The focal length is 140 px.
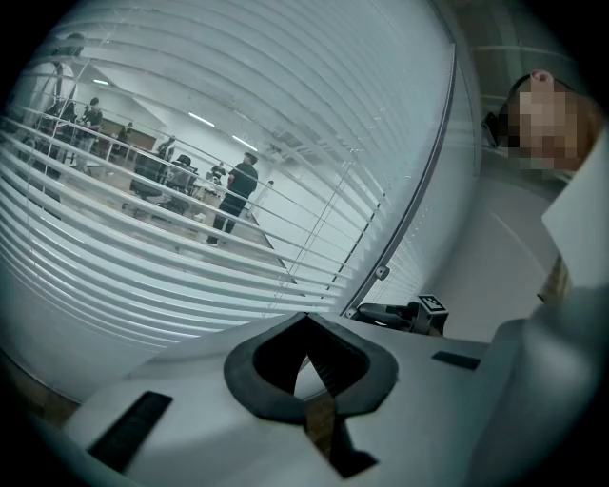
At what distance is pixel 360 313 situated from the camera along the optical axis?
0.26m

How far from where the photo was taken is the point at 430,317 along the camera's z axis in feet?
0.71

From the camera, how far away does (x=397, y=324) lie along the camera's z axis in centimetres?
22.4
